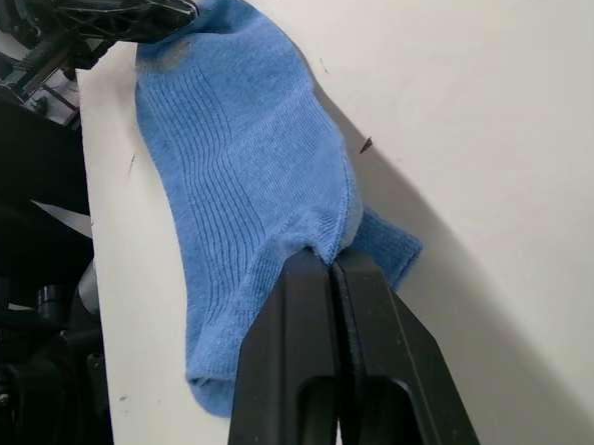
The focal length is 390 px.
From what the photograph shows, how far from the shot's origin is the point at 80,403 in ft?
0.911

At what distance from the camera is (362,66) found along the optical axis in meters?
0.160

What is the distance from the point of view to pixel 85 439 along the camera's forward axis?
27.0 centimetres

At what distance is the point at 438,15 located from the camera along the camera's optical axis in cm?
14.7

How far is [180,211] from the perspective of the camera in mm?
183

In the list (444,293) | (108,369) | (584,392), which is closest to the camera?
(584,392)

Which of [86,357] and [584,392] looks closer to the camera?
[584,392]

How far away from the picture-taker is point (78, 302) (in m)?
0.376

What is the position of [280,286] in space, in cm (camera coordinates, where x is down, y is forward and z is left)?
(1.2, 7.3, 0.3)

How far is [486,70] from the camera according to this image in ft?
0.432

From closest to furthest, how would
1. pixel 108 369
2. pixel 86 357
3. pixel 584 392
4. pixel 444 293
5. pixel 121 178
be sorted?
pixel 584 392, pixel 444 293, pixel 108 369, pixel 121 178, pixel 86 357

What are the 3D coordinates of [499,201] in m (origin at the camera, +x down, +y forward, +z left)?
(-0.006, 0.118, -0.061)

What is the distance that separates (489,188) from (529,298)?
34 mm

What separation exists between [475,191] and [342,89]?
0.232ft

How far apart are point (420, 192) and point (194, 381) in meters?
0.105

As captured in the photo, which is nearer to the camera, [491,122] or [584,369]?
[584,369]

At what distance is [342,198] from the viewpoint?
0.118 meters

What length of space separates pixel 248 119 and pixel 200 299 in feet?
0.264

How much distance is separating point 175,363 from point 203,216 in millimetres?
65

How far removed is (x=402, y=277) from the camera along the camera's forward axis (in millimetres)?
122

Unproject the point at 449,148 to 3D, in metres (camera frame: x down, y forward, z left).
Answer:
(-0.025, 0.131, -0.051)

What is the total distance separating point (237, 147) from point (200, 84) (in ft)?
0.160

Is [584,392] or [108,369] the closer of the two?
[584,392]
